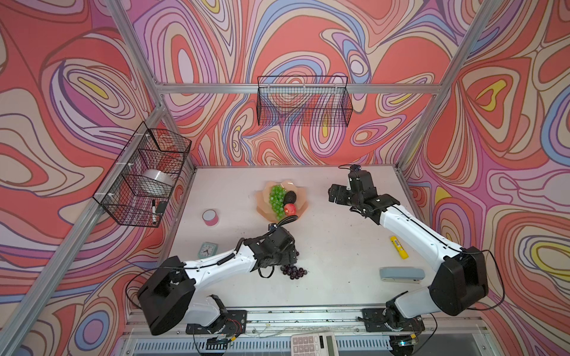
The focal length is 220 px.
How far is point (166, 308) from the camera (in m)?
0.41
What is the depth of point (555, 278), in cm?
54.5
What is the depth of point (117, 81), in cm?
72.7
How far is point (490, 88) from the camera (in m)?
0.72
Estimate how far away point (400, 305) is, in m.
0.64
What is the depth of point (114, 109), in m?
0.71
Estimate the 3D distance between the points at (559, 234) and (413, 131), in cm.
70.7
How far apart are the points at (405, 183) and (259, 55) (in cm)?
100.5
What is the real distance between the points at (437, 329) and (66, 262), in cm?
105.0
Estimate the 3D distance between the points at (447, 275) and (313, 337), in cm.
47.9
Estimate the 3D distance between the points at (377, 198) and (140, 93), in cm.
94.3
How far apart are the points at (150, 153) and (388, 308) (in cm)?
94.0
